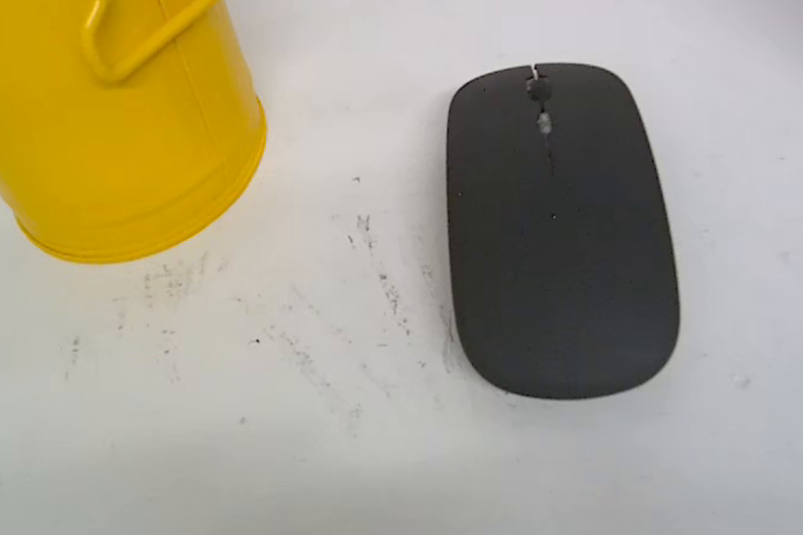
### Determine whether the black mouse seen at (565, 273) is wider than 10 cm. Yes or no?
no

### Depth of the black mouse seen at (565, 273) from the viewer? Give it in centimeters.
19.7

